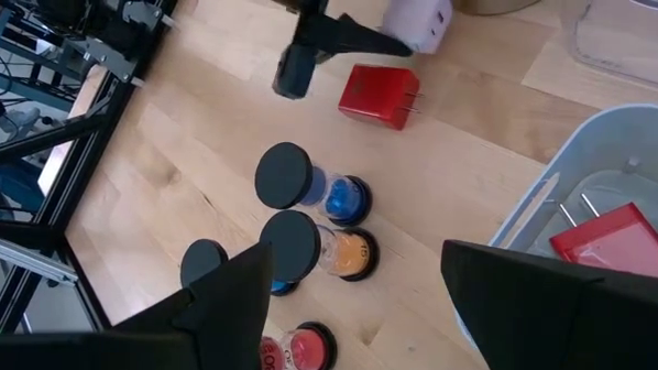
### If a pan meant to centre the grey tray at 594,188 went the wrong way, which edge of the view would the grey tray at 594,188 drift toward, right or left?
Right

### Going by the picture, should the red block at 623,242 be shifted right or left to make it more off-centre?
Right

